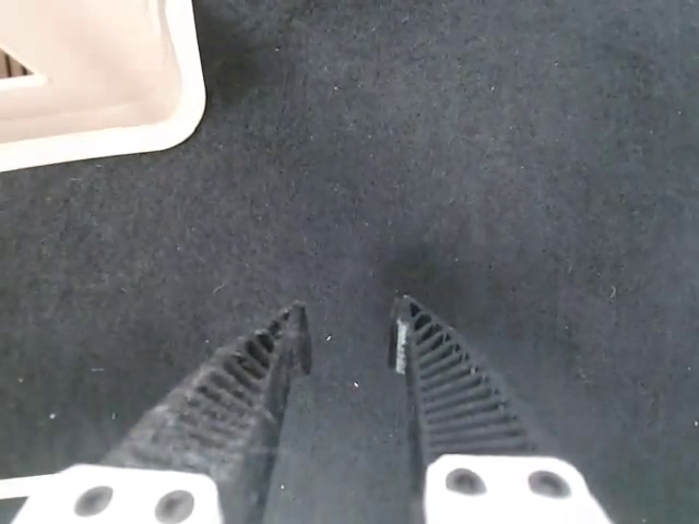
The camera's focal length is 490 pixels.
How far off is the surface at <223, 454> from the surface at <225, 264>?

~9.6 cm

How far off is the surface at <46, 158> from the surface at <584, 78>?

~19.0 cm

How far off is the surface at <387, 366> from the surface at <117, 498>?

~11.4 cm

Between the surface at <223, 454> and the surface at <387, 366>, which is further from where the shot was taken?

Farther: the surface at <387, 366>

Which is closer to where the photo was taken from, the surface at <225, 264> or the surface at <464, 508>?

Looks like the surface at <464, 508>.

